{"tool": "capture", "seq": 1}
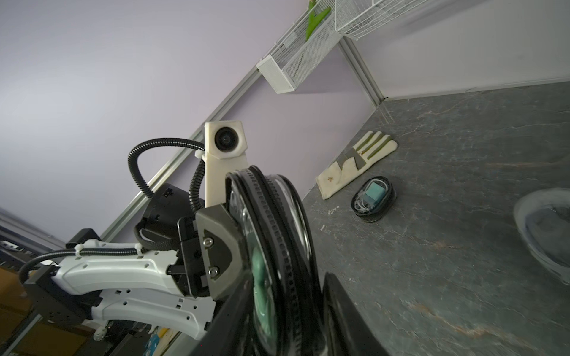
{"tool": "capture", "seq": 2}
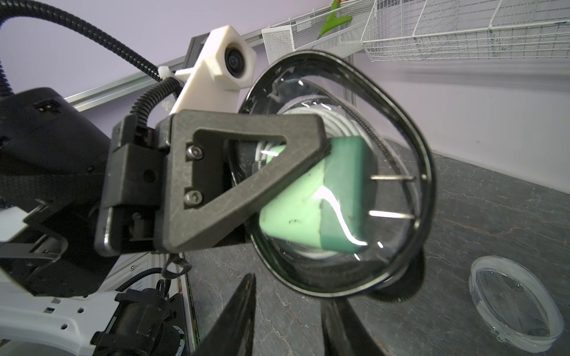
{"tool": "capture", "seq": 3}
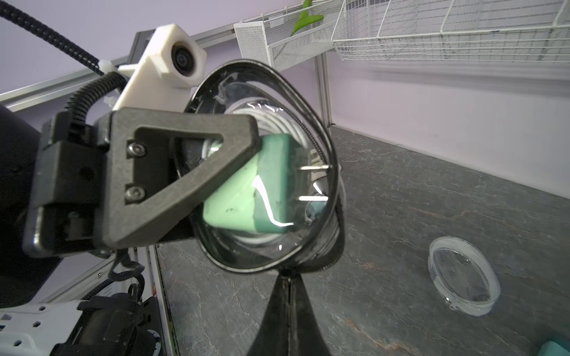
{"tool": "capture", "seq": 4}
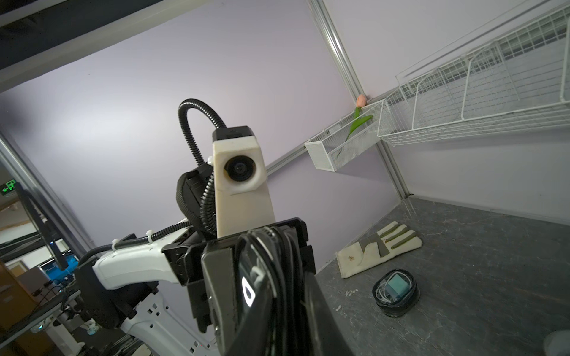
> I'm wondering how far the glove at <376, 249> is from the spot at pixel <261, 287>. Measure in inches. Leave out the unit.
25.8
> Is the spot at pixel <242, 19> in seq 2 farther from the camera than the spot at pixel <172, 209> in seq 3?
yes
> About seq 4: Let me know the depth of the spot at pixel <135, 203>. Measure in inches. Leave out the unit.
24.0
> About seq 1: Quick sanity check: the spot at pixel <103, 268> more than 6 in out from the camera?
yes
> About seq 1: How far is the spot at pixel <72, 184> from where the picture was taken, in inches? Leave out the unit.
20.6
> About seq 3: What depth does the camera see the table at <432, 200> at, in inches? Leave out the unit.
17.9
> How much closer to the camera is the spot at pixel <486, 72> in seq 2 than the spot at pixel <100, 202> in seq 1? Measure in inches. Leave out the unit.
4.8
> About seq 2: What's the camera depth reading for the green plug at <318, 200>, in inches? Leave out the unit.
3.0
